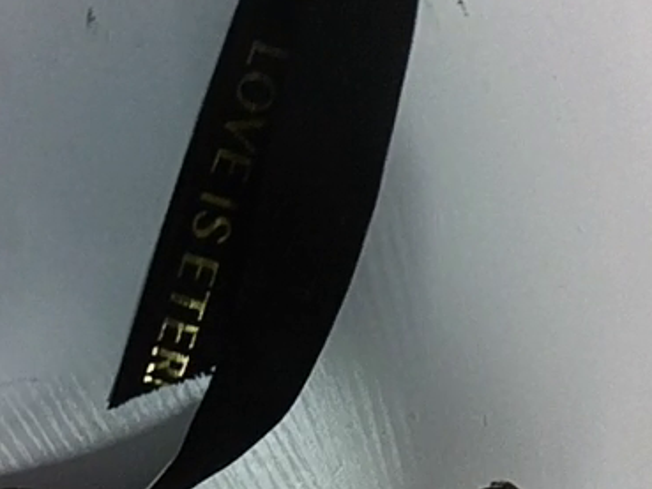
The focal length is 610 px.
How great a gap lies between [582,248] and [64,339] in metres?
0.150

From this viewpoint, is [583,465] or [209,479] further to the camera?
[583,465]

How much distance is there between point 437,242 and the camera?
0.163 meters

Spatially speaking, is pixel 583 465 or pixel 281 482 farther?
pixel 583 465

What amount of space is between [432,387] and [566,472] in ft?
0.234

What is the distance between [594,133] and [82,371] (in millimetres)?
159

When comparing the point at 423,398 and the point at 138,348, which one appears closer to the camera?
the point at 138,348

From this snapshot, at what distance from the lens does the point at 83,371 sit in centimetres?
14.7

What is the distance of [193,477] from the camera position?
15.9cm

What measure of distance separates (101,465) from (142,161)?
8.5 cm

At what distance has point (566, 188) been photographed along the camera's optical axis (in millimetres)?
170

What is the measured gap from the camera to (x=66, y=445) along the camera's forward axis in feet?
0.490

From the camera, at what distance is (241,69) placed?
0.140m

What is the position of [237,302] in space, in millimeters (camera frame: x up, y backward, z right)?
(-15, -152, -22)

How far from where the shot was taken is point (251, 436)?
0.528 ft

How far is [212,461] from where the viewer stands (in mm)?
159

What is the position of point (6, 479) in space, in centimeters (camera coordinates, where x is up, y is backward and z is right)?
(-6.8, -14.7, -8.9)
